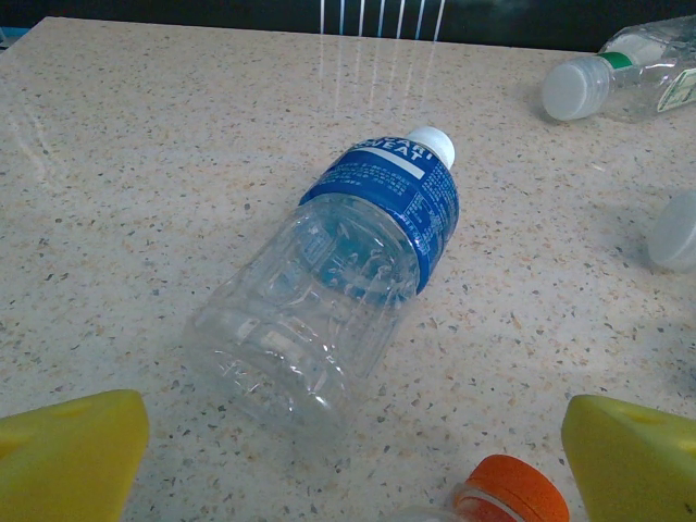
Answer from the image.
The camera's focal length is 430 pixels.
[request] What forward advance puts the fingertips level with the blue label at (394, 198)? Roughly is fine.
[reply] 3 inches
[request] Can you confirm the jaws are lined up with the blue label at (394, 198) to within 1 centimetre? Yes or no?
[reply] no
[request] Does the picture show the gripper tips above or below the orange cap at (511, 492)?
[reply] above
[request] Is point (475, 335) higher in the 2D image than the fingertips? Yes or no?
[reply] yes
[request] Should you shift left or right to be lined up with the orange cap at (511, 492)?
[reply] right
